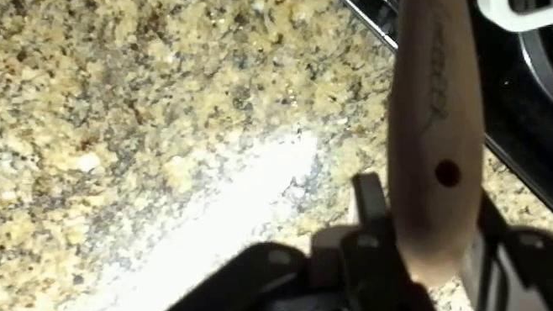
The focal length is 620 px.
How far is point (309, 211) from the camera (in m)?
0.493
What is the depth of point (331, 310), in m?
0.121
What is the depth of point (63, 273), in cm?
49.1
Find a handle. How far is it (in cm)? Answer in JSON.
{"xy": [435, 75], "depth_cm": 14.9}
